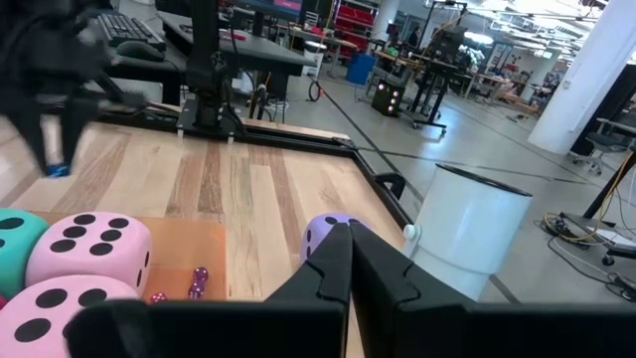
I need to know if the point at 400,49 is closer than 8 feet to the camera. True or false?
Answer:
False
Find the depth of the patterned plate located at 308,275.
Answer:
I'd need a view that shows the patterned plate, and this one doesn't.
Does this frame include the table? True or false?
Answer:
True
